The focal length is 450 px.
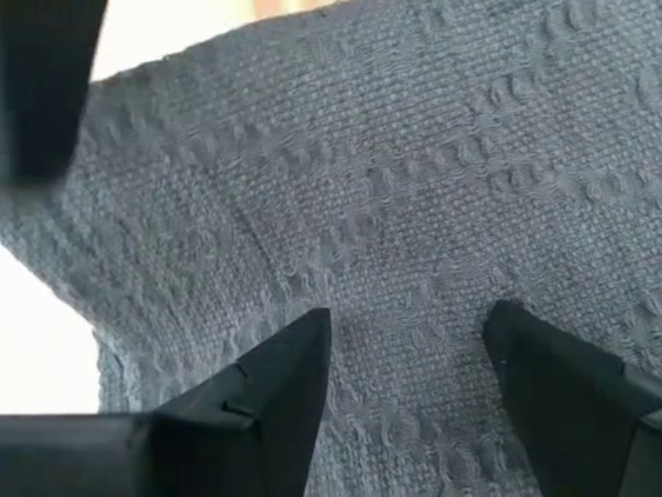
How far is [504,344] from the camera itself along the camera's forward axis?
0.308ft

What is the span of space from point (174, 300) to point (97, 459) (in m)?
0.092

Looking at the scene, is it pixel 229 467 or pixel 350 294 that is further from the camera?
pixel 350 294

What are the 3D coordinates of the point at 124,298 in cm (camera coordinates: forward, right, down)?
(12.7, -5.6, 1.4)

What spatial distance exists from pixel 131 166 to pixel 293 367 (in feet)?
0.271

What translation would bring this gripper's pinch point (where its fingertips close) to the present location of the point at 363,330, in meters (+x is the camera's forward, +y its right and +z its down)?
(0.005, -0.013, 0.001)

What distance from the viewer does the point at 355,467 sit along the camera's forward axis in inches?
4.17

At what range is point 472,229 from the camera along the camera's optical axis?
0.360 ft

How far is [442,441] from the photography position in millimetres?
103

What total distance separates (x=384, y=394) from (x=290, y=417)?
0.143ft

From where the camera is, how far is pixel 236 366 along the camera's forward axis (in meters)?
0.073

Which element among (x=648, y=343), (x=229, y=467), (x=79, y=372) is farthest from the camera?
(x=79, y=372)

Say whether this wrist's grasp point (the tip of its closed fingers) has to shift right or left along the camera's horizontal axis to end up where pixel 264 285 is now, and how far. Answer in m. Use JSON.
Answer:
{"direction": "left", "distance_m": 0.039}

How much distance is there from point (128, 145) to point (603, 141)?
0.125 metres

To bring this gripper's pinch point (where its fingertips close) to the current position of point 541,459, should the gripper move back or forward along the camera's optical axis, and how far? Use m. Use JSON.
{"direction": "back", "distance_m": 0.028}

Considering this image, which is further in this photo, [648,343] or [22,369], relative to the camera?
[22,369]

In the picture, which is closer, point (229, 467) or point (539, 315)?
point (229, 467)

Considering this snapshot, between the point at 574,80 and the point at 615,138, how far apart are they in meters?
0.018

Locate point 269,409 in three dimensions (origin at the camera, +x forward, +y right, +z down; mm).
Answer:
(61, -8, 22)

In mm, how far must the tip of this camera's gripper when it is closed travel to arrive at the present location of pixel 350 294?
20

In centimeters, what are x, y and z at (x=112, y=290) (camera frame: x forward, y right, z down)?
(12.8, -5.9, 1.2)

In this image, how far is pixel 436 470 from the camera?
0.336ft

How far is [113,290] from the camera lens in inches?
5.02

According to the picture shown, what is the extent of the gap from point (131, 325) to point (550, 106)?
126 millimetres

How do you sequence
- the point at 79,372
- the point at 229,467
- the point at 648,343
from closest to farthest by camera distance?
the point at 229,467 < the point at 648,343 < the point at 79,372

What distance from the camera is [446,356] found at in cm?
10.7

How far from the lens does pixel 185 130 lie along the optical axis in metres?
0.125
